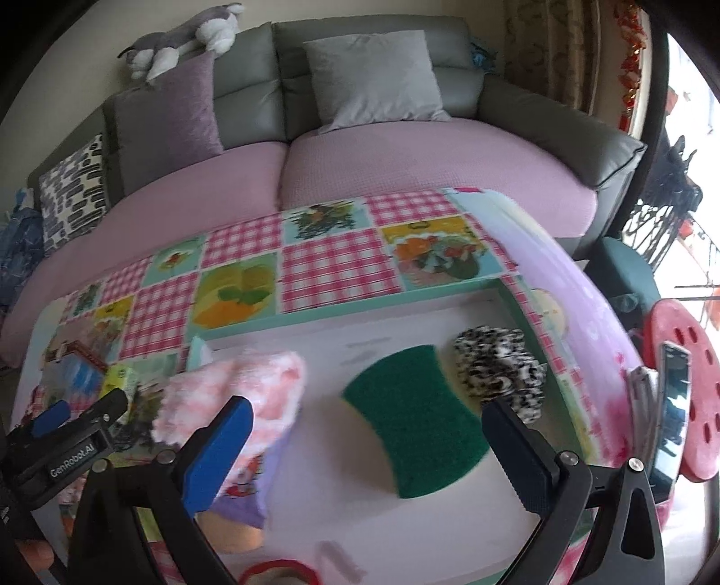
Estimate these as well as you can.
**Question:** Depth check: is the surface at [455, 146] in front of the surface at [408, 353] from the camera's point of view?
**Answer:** no

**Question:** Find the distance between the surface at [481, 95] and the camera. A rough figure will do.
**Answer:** approx. 29 inches

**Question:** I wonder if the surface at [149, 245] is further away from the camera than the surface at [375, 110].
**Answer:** no

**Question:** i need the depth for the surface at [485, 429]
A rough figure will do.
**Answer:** approx. 4 inches

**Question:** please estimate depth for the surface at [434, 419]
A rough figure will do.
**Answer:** approx. 6 inches

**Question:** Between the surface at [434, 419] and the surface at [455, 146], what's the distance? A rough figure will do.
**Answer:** approx. 24 inches

